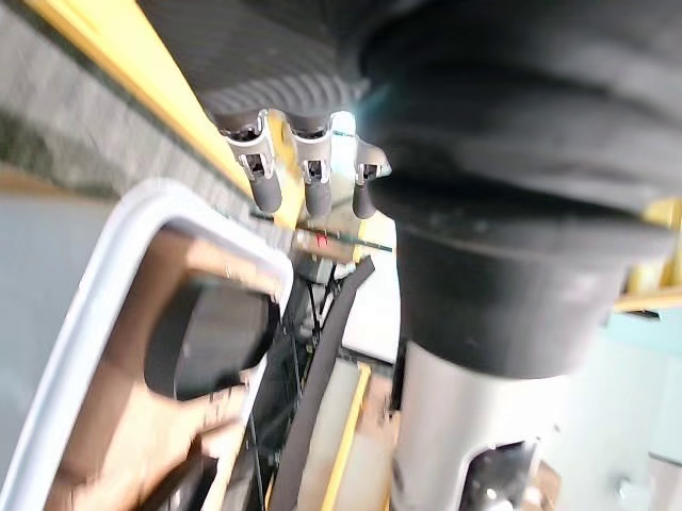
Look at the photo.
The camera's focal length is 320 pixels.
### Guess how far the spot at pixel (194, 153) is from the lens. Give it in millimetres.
About 980mm

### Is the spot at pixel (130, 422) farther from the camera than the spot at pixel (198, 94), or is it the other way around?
The spot at pixel (130, 422)

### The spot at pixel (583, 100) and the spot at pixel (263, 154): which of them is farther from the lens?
The spot at pixel (263, 154)

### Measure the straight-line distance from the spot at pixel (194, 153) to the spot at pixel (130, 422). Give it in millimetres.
About 881mm

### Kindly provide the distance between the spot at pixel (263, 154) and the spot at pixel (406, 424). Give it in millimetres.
About 118mm

